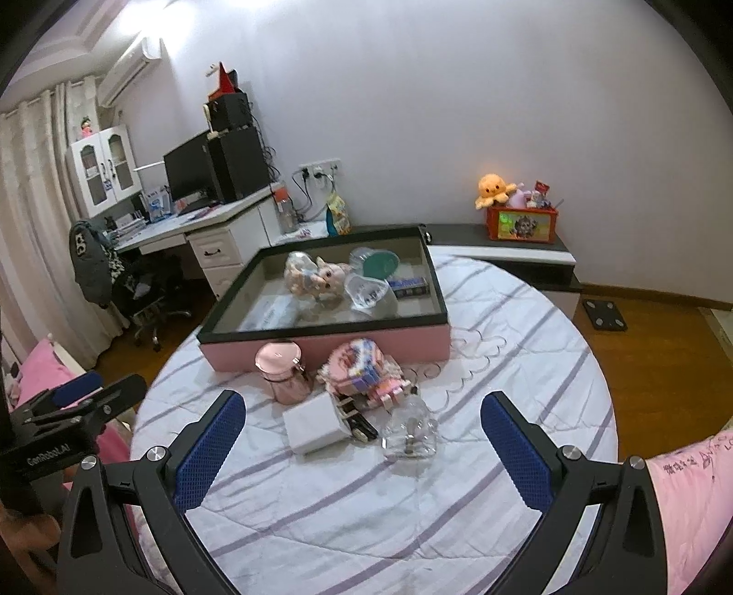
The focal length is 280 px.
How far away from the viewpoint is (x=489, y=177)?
1.061 metres

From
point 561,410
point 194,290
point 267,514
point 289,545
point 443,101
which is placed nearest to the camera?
point 289,545

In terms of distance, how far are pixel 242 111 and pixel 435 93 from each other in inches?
38.06

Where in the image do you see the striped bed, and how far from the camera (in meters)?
(458,504), 0.162 meters

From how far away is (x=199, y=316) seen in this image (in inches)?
72.43

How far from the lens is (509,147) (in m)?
1.037

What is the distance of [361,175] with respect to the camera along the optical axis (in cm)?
134.6

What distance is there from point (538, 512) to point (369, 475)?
13.7 centimetres

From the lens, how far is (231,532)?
15.9 cm

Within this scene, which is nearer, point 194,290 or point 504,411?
point 504,411

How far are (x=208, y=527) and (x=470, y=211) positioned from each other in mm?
1504

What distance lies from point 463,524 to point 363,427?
0.387 ft

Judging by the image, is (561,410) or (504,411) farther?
(561,410)

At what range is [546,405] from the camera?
20.8 cm

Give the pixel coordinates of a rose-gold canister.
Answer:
(284, 373)

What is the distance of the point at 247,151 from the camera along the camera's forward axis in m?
1.199

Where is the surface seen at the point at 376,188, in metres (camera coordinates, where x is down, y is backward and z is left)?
(-0.653, -1.367, -0.083)

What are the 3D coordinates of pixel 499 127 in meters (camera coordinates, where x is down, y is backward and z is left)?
(-0.874, -0.993, -0.649)

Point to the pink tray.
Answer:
[229, 355]

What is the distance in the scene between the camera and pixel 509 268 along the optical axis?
105.4 centimetres
